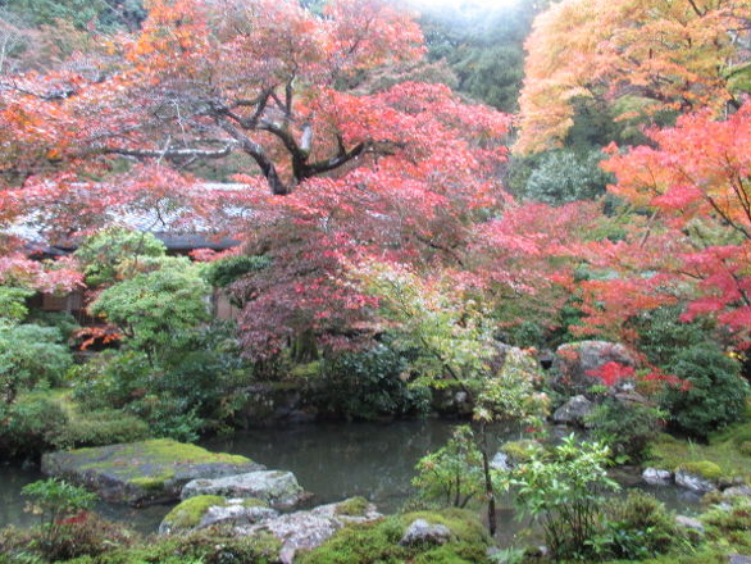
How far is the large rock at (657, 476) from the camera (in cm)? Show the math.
Opposite edges: (641, 474), (673, 480)
Actual size ~ 37.0 cm
Size in pixels = sqrt((673 - 641)**2 + (480 - 474)**2) = 33 px
Focal length ~ 540 px
Depth = focal length * actual size / size in pixels = 540 * 37.0 / 33 = 605.5 cm
